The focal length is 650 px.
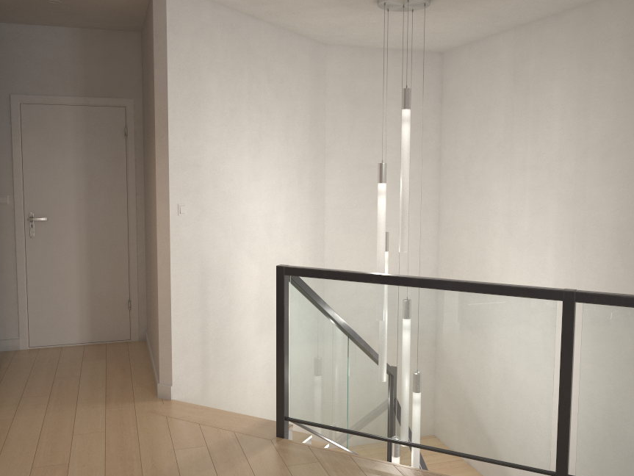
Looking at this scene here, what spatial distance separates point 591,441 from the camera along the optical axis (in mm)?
3015

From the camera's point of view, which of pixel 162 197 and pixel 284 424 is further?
pixel 162 197

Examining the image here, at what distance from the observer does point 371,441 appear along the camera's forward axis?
5.06 metres

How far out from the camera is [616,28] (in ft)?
13.9

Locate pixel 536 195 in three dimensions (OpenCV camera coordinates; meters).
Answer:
(1.73, -0.34, 5.10)

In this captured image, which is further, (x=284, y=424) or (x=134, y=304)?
(x=134, y=304)

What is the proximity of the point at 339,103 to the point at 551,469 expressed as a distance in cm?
364

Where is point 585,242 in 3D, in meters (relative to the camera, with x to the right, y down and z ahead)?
(1.90, 0.03, 4.59)

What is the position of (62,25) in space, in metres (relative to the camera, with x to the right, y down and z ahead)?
(-2.08, -1.74, 5.33)

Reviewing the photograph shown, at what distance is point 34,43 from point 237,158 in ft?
6.67

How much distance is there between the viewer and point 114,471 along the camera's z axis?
3368 millimetres

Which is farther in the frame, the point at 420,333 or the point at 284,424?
the point at 284,424

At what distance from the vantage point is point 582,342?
9.82 feet

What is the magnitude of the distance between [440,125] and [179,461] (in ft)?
14.1

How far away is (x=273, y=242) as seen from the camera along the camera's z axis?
544cm

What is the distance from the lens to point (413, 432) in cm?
342

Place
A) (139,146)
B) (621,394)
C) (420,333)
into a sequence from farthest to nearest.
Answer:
1. (139,146)
2. (420,333)
3. (621,394)

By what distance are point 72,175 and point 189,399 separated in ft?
7.41

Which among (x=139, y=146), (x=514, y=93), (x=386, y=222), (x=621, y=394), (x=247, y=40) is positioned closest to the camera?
(x=621, y=394)

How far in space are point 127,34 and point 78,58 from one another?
0.45 metres

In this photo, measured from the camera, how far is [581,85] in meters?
4.57

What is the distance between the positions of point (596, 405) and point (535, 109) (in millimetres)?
2768

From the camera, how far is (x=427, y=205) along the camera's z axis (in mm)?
6585
